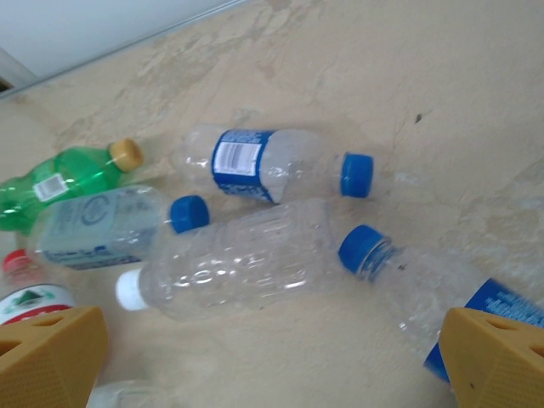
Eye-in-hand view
<question>Is the yellow cap at pixel (x=125, y=152)'s width bigger than 5.8cm? Return a boolean.</question>
<answer>false</answer>
<question>What is the depth value of the yellow cap at pixel (x=125, y=152)?</question>
<answer>31.7cm</answer>
